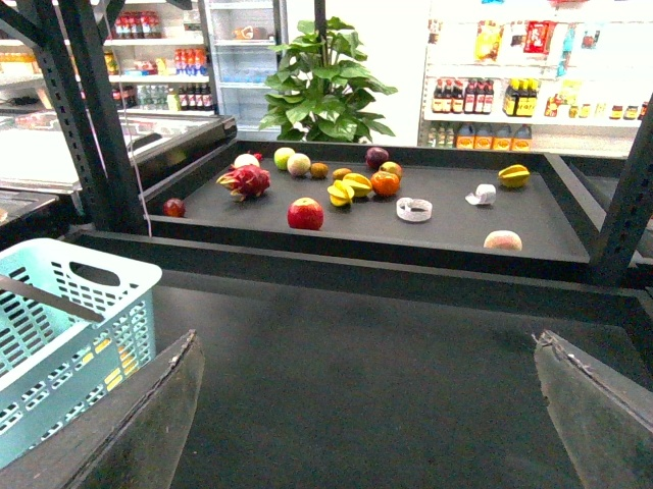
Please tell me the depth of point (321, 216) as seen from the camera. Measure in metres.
It's 1.065 m away.
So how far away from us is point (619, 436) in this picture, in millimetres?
It's 74 mm away.
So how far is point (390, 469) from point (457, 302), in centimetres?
Best guess: 35.9 cm.
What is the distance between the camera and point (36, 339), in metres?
It's about 0.647 m away.
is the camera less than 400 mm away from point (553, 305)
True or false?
False
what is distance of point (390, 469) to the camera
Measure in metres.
Its depth is about 0.516 m.
